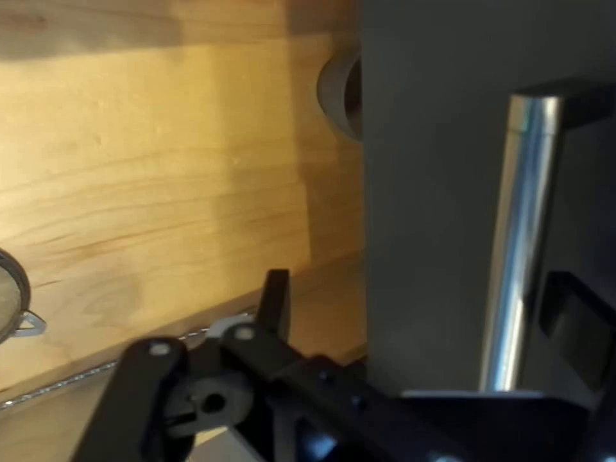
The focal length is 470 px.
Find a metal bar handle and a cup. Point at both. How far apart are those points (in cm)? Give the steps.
Metal bar handle: pixel (518, 238), depth: about 14.3 cm
Cup: pixel (339, 93), depth: about 32.2 cm
Difference across the image: about 10.9 cm
Depth difference = 32.2 - 14.3 = 17.9 cm
Straight-line distance = sqrt(difference across the image^2 + depth difference^2) = sqrt(10.9^2 + 17.9^2) = 21.0 cm
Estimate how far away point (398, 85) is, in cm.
21.2
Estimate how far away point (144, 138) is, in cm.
29.7
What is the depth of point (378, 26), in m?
0.211
